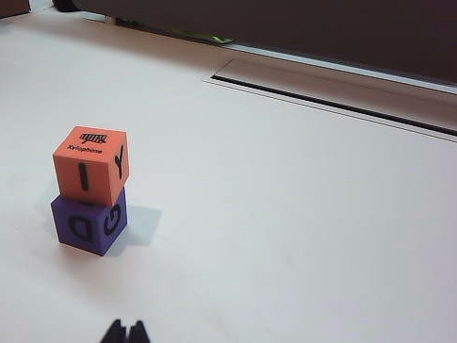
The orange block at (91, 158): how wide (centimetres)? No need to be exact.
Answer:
7 centimetres
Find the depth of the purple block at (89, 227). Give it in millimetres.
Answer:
385 millimetres
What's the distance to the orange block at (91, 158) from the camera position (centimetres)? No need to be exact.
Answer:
36 centimetres
